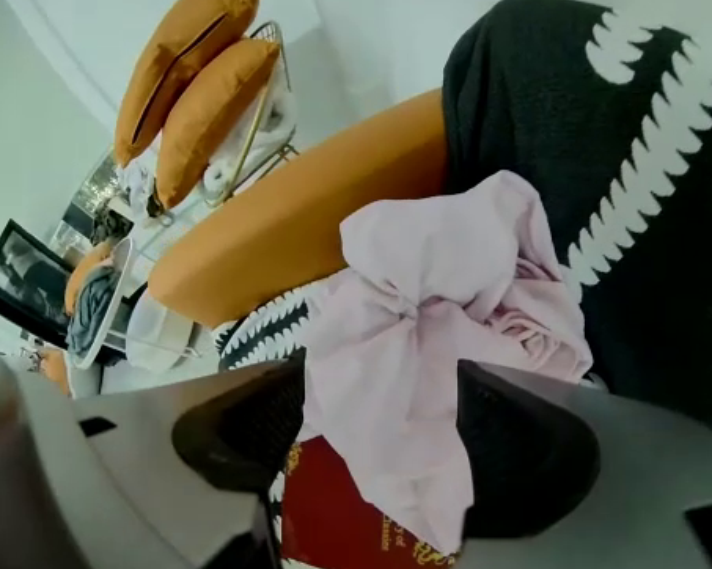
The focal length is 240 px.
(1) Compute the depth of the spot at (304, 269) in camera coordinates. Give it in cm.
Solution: 39.1
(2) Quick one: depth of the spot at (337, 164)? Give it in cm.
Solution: 27.9
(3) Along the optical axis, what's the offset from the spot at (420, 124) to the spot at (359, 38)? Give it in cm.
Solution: 25.1
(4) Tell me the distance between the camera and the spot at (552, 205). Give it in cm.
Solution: 17.4
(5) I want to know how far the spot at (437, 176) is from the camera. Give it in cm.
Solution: 30.1
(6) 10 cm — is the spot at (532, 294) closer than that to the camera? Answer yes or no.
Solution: No.
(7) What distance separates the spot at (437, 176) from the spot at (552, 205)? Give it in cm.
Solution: 16.7
